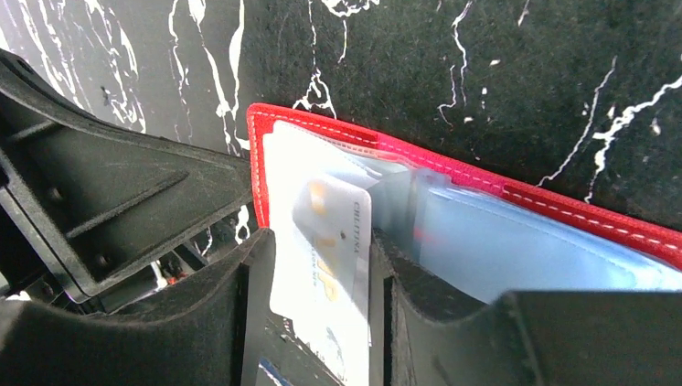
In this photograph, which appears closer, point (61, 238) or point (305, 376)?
point (61, 238)

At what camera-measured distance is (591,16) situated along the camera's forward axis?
0.265 ft

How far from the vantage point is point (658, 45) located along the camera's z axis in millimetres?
76

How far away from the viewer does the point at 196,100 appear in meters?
0.200

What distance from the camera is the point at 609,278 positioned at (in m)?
0.093

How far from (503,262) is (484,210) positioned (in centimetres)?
1.6

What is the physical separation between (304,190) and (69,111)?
9.3 centimetres

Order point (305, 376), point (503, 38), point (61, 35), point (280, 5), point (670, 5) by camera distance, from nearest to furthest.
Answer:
point (670, 5), point (503, 38), point (280, 5), point (305, 376), point (61, 35)

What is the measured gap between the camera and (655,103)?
8.0 centimetres

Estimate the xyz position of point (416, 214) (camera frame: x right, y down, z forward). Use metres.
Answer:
(0.023, 0.007, 0.123)

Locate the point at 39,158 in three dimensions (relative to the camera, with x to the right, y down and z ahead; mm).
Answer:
(-110, -13, 143)

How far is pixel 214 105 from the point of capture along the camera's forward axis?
0.191 meters

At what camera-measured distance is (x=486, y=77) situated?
0.100m

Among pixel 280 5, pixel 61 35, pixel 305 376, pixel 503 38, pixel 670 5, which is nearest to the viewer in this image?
pixel 670 5

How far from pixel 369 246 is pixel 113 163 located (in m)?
0.105

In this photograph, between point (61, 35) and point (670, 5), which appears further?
point (61, 35)

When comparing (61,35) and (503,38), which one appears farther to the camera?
(61,35)

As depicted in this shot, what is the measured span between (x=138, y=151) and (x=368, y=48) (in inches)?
3.94

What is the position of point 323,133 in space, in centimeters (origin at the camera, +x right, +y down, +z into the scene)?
(-0.7, -2.2, 14.7)

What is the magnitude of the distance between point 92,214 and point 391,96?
12.2 cm

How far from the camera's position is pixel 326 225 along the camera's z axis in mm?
142

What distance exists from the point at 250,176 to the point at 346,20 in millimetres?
81

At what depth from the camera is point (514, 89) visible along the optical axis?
0.097m
